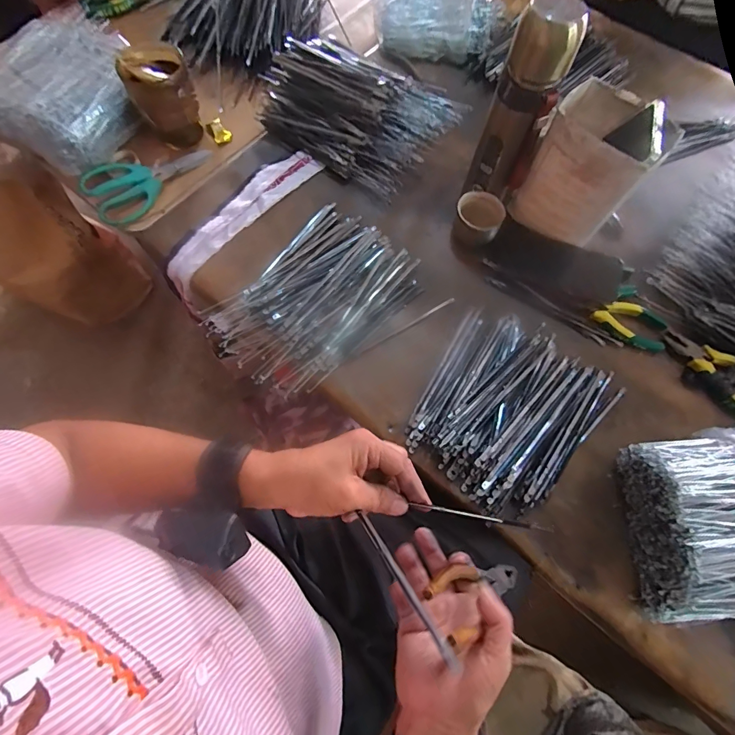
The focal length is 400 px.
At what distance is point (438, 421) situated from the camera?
18.34 inches

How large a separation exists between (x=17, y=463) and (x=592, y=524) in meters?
0.532

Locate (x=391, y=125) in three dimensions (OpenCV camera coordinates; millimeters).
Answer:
(34, -348, 572)

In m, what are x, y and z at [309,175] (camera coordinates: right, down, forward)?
(-0.089, -0.295, 0.610)

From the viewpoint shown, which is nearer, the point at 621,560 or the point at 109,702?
the point at 109,702

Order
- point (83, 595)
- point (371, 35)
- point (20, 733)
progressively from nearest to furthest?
point (20, 733) → point (83, 595) → point (371, 35)

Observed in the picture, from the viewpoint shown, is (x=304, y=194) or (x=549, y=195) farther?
(x=304, y=194)

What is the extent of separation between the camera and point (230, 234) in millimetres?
563

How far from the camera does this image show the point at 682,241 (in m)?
0.534

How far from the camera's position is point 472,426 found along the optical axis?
45.6 centimetres

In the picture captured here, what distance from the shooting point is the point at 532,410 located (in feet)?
1.525

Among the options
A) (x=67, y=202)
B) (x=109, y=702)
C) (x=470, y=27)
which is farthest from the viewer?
(x=67, y=202)

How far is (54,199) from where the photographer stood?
85.4 cm

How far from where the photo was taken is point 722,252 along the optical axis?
50.0 centimetres

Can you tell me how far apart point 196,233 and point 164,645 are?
0.487 meters

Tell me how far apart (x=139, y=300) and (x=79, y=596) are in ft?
3.789

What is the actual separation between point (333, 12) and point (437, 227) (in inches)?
21.29

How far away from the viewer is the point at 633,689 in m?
0.991

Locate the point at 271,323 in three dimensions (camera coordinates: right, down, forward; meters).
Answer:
(-0.121, -0.056, 0.498)

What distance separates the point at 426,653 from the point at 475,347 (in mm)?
327

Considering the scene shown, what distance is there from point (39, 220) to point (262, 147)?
61.0 cm

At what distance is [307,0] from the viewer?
0.727 metres

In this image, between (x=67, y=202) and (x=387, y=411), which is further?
(x=67, y=202)
